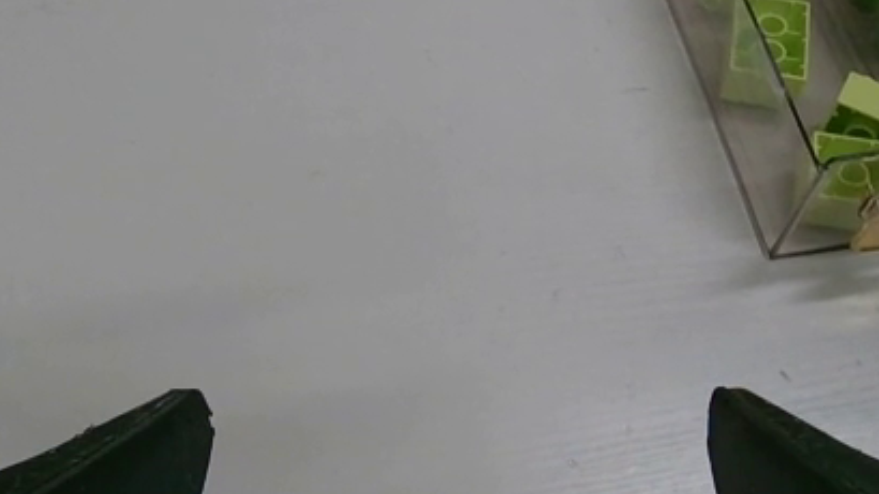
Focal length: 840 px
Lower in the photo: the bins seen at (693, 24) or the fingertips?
In the photo, the fingertips appear lower than the bins seen at (693, 24).
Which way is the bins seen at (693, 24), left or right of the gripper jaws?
Looks like right.
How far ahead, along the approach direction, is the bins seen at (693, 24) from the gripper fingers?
Around 10.6 in forward.
